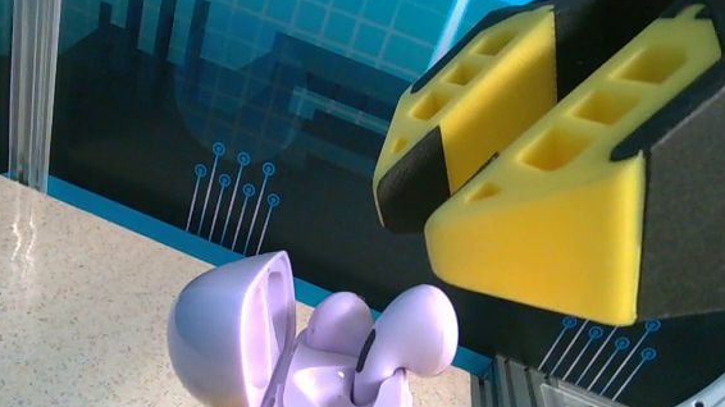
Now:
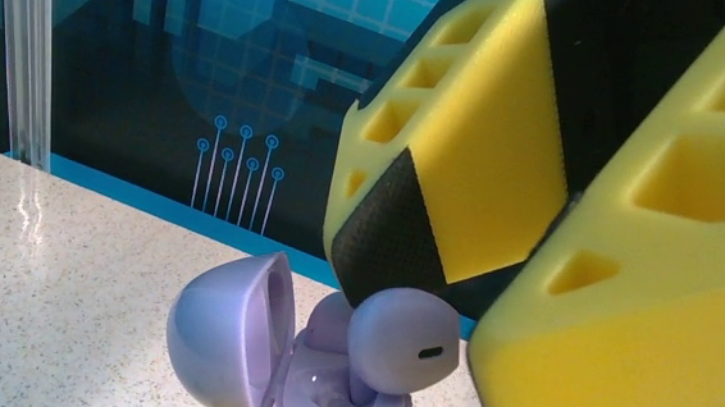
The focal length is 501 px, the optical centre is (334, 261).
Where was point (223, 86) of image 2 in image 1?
[222, 114]
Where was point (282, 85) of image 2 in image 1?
[280, 114]
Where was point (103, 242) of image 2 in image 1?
[98, 262]
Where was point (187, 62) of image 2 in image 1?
[188, 90]
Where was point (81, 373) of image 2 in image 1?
[75, 390]
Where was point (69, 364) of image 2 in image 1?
[63, 380]
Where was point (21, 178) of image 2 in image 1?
[18, 199]
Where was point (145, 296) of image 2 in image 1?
[140, 316]
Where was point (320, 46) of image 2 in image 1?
[318, 79]
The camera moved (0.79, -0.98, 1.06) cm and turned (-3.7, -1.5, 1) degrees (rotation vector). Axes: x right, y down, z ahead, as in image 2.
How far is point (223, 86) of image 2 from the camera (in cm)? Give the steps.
Match in image 1: (222, 114)
Lens distortion: small
Without the rotation = (222, 114) rotated by (3.7, 1.5, -1) degrees = (231, 81)
Disparity in x = 231 - 223 = 8 px, too small to triangulate
Depth by eye ~ 63.0 cm
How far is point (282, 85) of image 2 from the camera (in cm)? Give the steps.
Match in image 1: (280, 114)
Lens distortion: small
Without the rotation = (280, 114) rotated by (3.7, 1.5, -1) degrees = (289, 79)
Disparity in x = 289 - 282 = 7 px, too small to triangulate
Depth by eye ~ 61.2 cm
